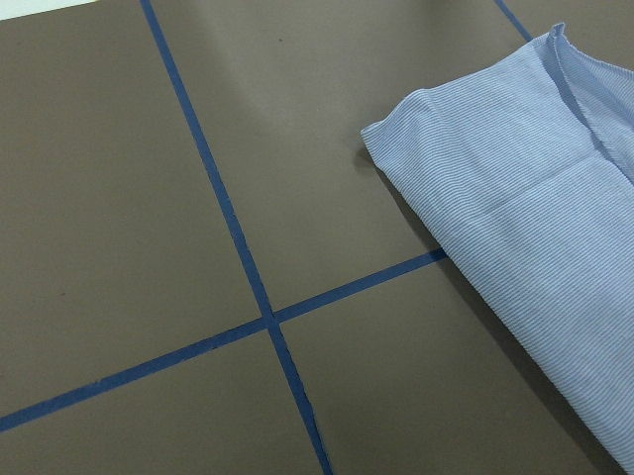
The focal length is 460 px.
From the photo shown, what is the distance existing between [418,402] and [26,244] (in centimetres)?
33.4

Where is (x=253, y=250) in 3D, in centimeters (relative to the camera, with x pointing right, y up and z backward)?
(-5.4, -0.9, -38.8)

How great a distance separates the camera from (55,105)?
1.413ft

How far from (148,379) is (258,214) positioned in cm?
15.8

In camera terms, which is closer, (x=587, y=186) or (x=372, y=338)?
(x=372, y=338)

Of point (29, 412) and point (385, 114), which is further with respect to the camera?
point (385, 114)

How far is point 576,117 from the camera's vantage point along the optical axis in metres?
0.477

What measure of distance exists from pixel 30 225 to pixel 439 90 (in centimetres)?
39.6

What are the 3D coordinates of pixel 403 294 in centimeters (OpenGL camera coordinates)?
(7.2, -4.5, -38.5)

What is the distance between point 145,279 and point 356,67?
302mm

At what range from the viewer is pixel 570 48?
1.645 feet

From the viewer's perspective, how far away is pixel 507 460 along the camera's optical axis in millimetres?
338

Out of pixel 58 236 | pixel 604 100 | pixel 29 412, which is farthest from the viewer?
pixel 604 100

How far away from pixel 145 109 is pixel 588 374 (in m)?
0.447

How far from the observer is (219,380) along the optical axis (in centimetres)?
34.2

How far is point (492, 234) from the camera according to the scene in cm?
40.2

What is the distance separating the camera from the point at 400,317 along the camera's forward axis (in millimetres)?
376

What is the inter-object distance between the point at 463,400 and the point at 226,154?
0.290 metres

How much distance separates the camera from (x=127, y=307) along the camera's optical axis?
0.358 m

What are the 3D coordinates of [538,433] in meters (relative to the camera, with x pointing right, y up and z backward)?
(0.167, -0.147, -0.348)

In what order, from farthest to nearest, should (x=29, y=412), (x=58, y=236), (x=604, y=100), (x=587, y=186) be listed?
1. (x=604, y=100)
2. (x=587, y=186)
3. (x=58, y=236)
4. (x=29, y=412)

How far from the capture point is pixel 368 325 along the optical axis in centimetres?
37.0

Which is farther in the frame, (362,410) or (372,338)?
(372,338)
